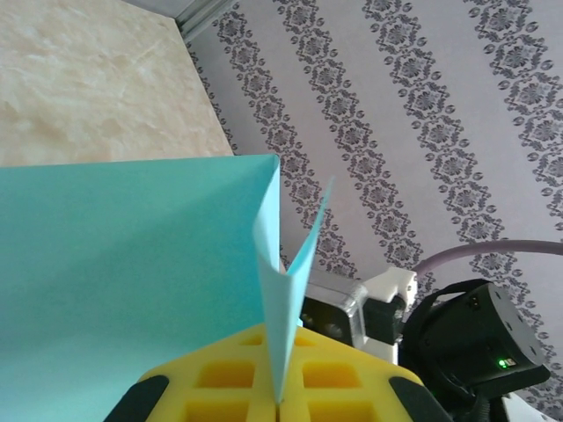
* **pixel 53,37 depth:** 41 centimetres
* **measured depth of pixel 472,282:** 22 centimetres
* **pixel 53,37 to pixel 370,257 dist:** 61 centimetres
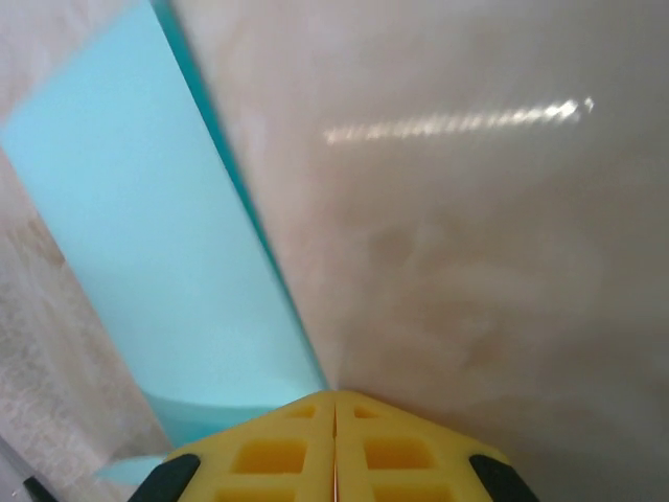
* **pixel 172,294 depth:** 12 centimetres
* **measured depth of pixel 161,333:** 13 centimetres
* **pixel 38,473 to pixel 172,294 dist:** 46 centimetres
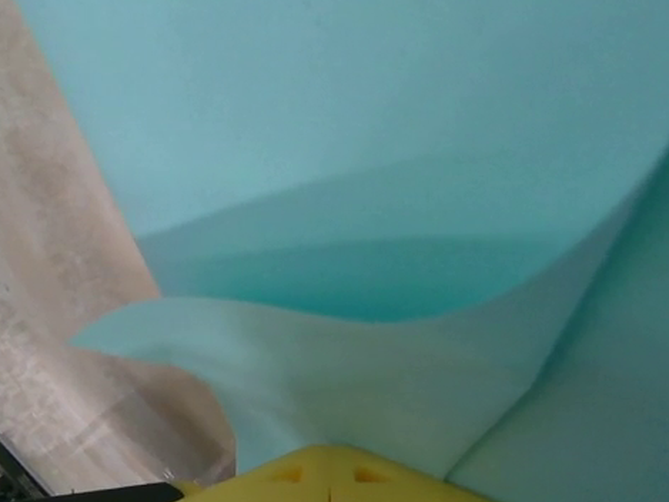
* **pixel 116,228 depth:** 11 centimetres
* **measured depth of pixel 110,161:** 10 centimetres
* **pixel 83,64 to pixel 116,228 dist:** 3 centimetres
